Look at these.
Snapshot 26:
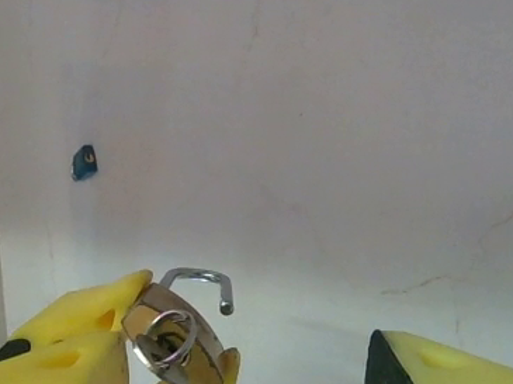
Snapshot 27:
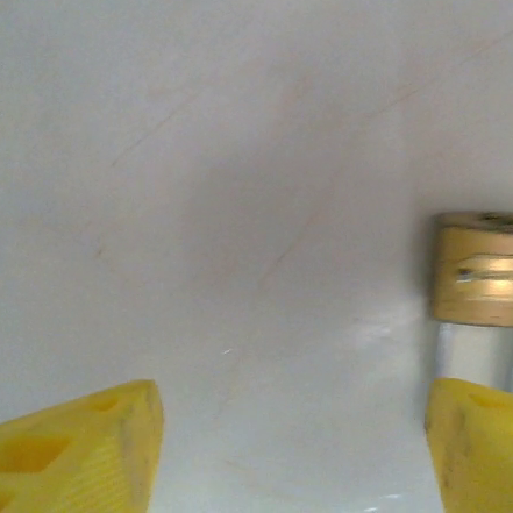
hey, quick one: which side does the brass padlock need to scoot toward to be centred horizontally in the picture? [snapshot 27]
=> left
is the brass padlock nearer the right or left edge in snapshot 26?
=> left
